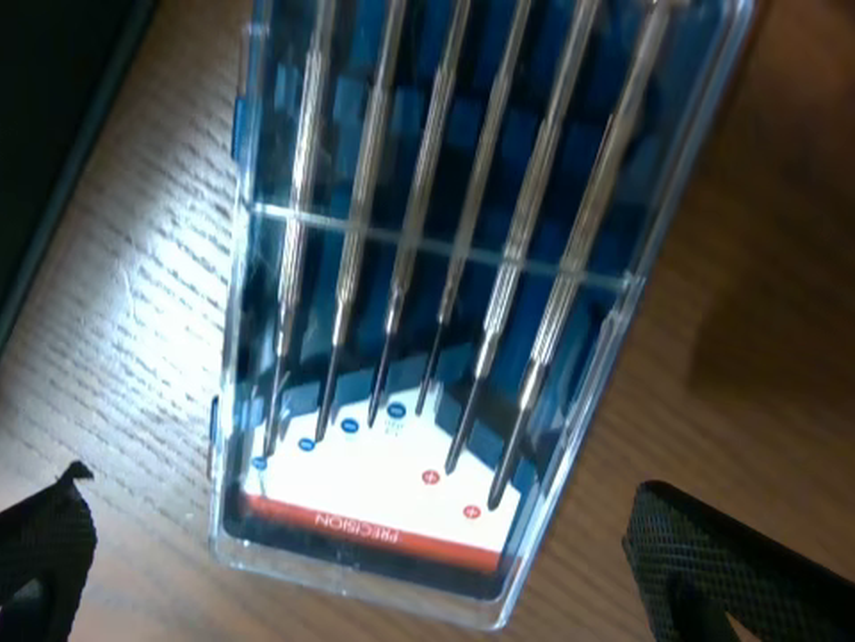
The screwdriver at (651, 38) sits 9 centimeters from the camera.
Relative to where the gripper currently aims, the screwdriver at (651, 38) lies 5 centimeters right and 7 centimeters up.
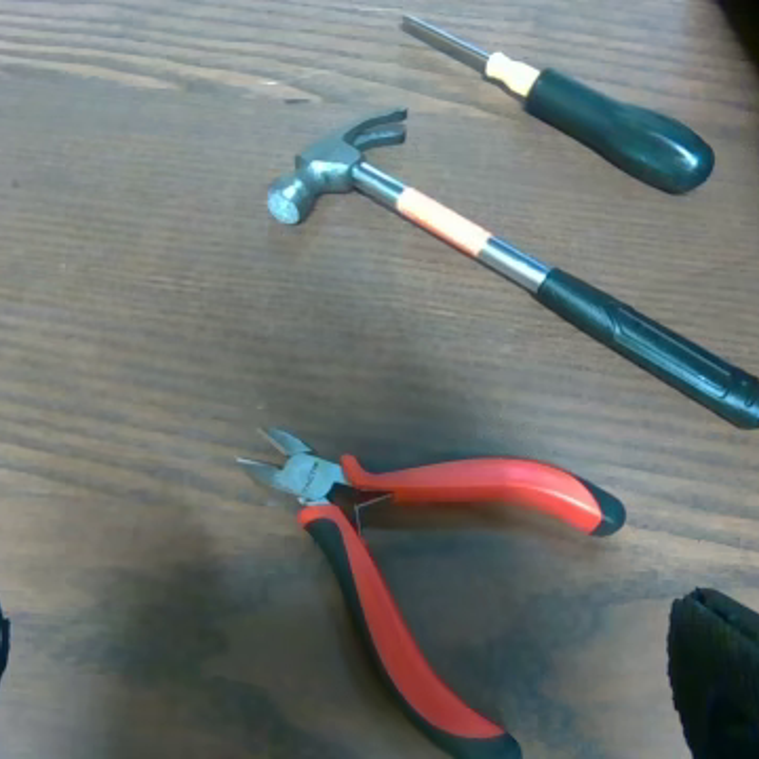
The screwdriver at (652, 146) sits 26 centimeters from the camera.
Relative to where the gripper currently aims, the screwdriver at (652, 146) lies 12 centimeters right and 4 centimeters up.
